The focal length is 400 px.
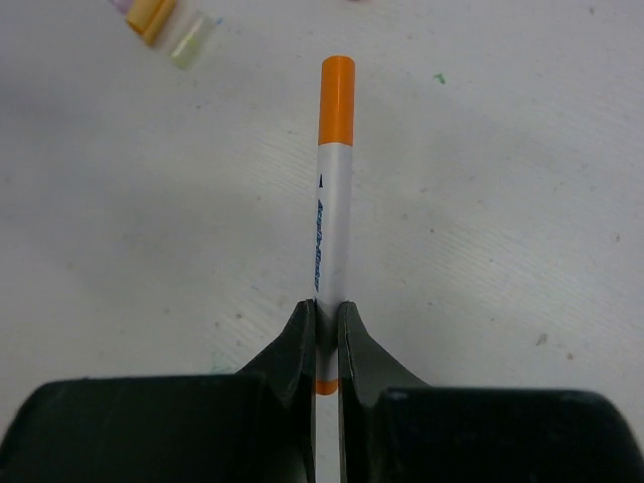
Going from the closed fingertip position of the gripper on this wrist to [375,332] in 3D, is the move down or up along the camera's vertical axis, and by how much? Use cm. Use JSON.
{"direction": "down", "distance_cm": 3.0}

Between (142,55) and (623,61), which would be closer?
(623,61)

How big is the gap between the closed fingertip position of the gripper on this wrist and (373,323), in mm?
84

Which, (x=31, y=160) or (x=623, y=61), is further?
(x=31, y=160)

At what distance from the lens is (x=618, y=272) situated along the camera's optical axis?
20.1 centimetres

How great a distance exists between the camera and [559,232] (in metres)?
0.209

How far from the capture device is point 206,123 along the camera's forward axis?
0.266m

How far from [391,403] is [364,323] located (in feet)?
0.634

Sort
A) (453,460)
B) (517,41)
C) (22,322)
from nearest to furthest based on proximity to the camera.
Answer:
(453,460) < (517,41) < (22,322)

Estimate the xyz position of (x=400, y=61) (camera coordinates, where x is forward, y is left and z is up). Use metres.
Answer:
(0.241, -0.043, 0.114)

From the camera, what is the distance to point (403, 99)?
23.8cm

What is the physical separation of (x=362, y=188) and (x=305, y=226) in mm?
41

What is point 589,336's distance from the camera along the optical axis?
20.0cm

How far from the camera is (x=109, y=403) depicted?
0.033 meters

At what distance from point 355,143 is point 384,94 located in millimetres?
35

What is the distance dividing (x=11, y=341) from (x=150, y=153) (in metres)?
0.168

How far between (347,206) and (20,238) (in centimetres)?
27.8

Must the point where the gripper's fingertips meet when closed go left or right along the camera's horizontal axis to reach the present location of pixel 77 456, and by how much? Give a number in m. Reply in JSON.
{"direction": "left", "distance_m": 0.018}

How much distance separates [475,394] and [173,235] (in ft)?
0.839

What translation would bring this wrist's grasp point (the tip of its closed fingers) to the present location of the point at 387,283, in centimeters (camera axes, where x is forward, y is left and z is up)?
(7.6, -3.4, -0.2)

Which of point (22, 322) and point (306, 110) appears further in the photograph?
point (22, 322)

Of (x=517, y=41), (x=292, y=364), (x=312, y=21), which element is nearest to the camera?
(x=292, y=364)

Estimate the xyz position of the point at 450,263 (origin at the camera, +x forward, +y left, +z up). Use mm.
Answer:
(220, -67, -8)

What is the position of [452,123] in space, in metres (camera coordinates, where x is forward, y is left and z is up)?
(0.229, -0.071, 0.072)

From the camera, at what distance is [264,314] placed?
24.0 centimetres

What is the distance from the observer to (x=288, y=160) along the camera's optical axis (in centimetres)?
24.9

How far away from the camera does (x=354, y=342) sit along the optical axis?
0.332 feet
